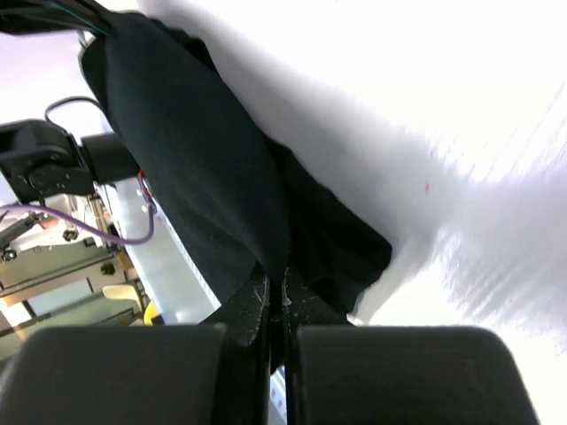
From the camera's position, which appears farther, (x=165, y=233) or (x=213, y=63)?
(x=165, y=233)

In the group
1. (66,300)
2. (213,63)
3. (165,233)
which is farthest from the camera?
(66,300)

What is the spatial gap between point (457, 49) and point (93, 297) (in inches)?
248.94

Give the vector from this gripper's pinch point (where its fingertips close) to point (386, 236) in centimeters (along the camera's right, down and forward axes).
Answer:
(4.9, -1.0, 0.5)

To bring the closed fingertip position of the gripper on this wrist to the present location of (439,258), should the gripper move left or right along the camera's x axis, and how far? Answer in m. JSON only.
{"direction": "right", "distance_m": 0.064}

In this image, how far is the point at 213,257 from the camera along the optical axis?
0.620 feet

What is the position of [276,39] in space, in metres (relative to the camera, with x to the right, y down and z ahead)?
(-0.003, -0.087, 0.172)

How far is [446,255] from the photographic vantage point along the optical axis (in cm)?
13.2

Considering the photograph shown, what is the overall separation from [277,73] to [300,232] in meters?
0.09

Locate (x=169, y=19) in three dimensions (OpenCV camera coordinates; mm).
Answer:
(-87, -150, 265)

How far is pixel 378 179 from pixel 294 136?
0.189ft

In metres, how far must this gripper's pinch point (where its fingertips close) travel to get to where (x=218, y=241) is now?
0.05

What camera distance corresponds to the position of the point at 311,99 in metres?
0.17

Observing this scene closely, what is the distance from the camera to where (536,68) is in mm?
91

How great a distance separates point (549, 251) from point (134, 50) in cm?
24.7

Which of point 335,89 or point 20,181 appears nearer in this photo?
point 335,89

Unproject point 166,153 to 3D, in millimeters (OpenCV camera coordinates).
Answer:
(-64, -33, 193)

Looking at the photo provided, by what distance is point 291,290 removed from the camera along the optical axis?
0.10m

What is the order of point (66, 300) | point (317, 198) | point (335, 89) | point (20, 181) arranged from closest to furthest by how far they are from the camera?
1. point (335, 89)
2. point (317, 198)
3. point (20, 181)
4. point (66, 300)

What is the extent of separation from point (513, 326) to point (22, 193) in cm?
44.2

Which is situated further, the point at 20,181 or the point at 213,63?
the point at 20,181

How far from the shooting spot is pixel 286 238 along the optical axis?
0.479ft

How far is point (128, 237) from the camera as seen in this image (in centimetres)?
82.8

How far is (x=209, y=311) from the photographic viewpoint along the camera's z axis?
42.6cm

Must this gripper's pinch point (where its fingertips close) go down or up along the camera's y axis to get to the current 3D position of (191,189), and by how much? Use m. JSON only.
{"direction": "up", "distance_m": 0.033}

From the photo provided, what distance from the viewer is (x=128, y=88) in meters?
0.22
